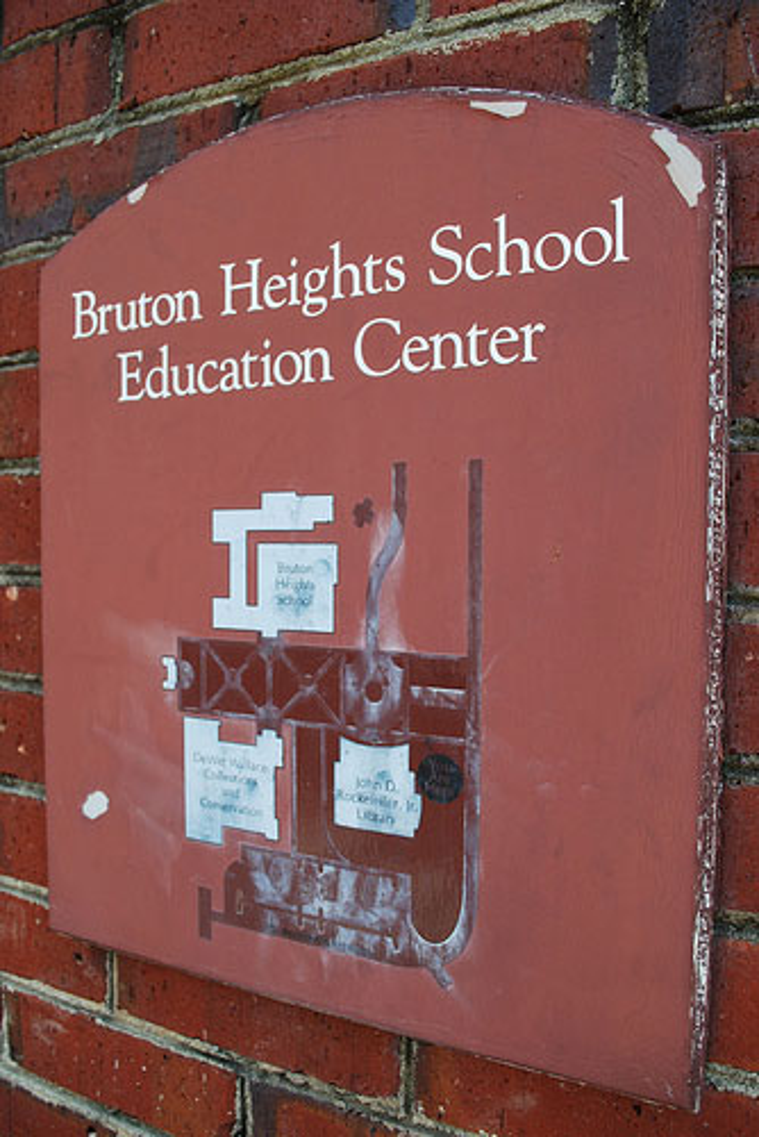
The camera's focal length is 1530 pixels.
<question>Depth comparison between the white paint chip near (680,164) and the spot at pixel (69,196): which is farther? Tell me briefly.</question>
<answer>The spot at pixel (69,196) is deeper.</answer>
<question>how far is the metal sign panel near (398,576) from the spot at pixel (566,535) in real life
Roughly is fine. Tell me briefly.</question>
<answer>~103mm</answer>
<question>In this image, is the metal sign panel near (398,576) over 2000mm away from the camera? True or false?</question>
<answer>False.</answer>
<question>Which one is closer to the lens, the spot at pixel (201,596) or the spot at pixel (566,535), in this image? Tell me briefly.</question>
<answer>the spot at pixel (566,535)</answer>
<question>Are the camera and the red brick near (460,67) separated by more than 2000mm? True or false?</question>
<answer>False.</answer>
<question>Is the spot at pixel (569,671) out past 1100mm from the camera? True or false?</question>
<answer>False.</answer>
<question>Taking depth into account, what's the distance between the red brick near (460,67) and the spot at pixel (69,196)? Roughly is fine. Tell me briefly.</question>
<answer>305mm</answer>
